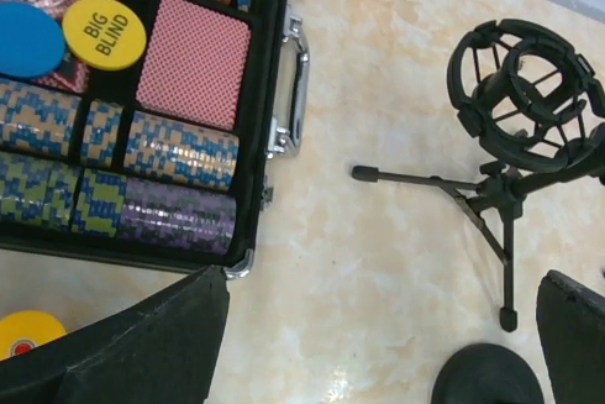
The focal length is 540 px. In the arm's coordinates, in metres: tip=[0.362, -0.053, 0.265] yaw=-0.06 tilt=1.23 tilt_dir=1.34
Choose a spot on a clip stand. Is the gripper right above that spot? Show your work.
Clip stand: pixel (562, 158)
Going straight down, the gripper lands at: (210, 347)
Offset right in the picture ≈ 0.148 m
Offset up in the picture ≈ 0.095 m
Picture right, in the arm's axes = (cos(yaw), sin(yaw)) = (cos(-0.06), sin(-0.06)) = (0.998, -0.060)
Picture up, in the arm's axes = (-sin(yaw), cos(yaw)) = (0.060, 0.998)
Move = offset right × picture right + offset up × picture up = 0.148 × (0.998, -0.060) + 0.095 × (0.060, 0.998) = (0.153, 0.086) m
Target = tip + move = (0.362, -0.053) + (0.153, 0.086) = (0.515, 0.033) m
Length of the move = √(0.153² + 0.086²) = 0.176 m
Lined up (within 0.02 m)? 0.176 ≥ 0.02, so no
